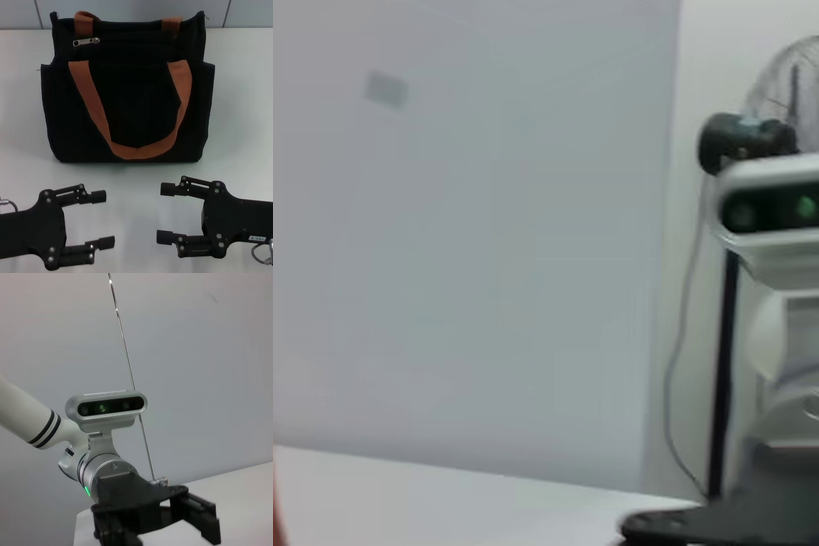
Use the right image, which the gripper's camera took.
Question: Is distance camera to the fan at (810, 101) smaller than 4500 mm?
Answer: yes

Question: depth of the point at (585, 539)
No need to be exact.
Answer: ~740 mm

Question: Looking at this photo, what's the depth of the point at (691, 288)? No need to be exact.
Answer: ~2073 mm

Question: Looking at this photo, what's the depth of the point at (479, 478)? No need to be exact.
Answer: ~856 mm

Question: depth check: the point at (514, 128) beyond the point at (813, 119)?
Answer: no

